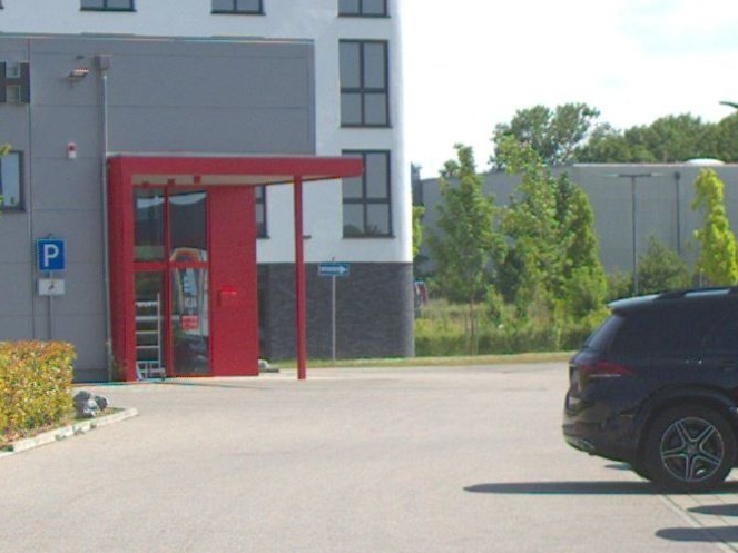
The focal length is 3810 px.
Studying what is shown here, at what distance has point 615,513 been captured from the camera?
2978 centimetres

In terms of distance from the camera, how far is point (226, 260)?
261ft

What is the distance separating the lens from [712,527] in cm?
2829

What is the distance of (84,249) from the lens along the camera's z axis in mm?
73484

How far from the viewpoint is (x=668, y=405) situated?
110 ft

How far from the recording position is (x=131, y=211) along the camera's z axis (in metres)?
74.0
